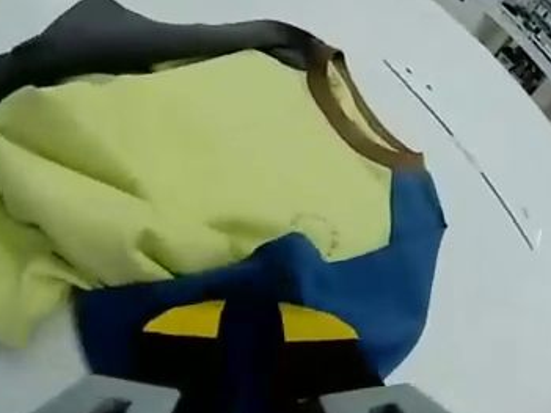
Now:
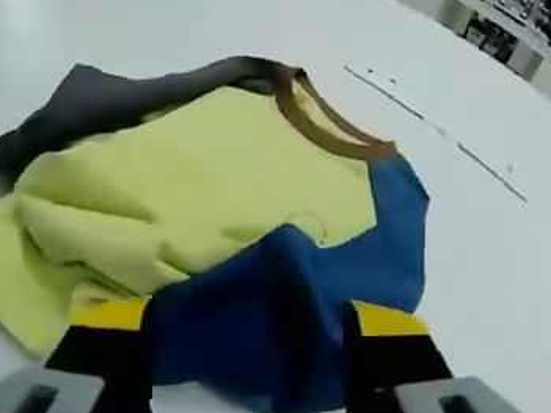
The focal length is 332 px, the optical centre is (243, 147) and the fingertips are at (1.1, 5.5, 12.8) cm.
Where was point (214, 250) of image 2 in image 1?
[206, 246]
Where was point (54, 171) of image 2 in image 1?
[32, 111]
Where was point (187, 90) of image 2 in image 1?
[212, 44]
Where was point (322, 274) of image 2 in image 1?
[323, 295]
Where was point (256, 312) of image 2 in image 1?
[242, 330]
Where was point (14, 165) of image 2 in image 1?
out of view
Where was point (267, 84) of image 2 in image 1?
[300, 57]
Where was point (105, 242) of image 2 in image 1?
[77, 211]
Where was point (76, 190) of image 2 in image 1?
[53, 139]
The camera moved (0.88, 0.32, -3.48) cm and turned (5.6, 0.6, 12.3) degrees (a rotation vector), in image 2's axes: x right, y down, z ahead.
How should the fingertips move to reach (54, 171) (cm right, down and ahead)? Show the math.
Same point in image 1: (32, 111)
Lens distortion: too large to triangulate
Estimated depth ≈ 14.6 cm
Right of the camera ≈ -9.4 cm
Down from the camera ≈ 1.2 cm
From the fingertips = (right, down, depth) − fingertips = (-9.4, 1.2, 14.6) − (1.1, 5.5, 12.8) = (-10.5, -4.3, 1.8) cm
Between the fingers? no
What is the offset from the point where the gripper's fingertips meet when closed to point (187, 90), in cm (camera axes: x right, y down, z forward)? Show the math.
Same point in image 1: (212, 44)
Lens distortion: small
With the camera's turn undone = (212, 44) rotated by (-5.6, -0.6, -12.3) degrees = (192, 87)
Disparity in x = 192 − 187 = 5 px, too small to triangulate
Estimated depth ≈ 27.5 cm
Right of the camera ≈ -4.7 cm
Down from the camera ≈ -4.9 cm
From the fingertips = (right, down, depth) − fingertips = (-4.7, -4.9, 27.5) − (1.1, 5.5, 12.8) = (-5.8, -10.4, 14.7) cm
Between the fingers? no
